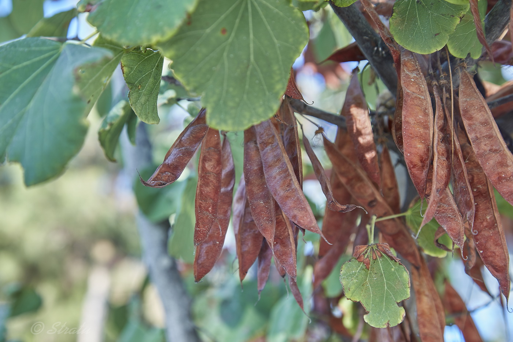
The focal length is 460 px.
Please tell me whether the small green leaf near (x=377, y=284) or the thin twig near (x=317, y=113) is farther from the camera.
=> the thin twig
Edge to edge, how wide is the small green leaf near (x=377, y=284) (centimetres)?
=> 3.7 cm
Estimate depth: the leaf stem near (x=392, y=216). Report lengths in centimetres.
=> 29.1 cm
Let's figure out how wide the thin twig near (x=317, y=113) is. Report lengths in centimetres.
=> 0.6 cm
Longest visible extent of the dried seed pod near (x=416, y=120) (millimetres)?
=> 77 mm
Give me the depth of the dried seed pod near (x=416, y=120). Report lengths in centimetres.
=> 24.4 cm
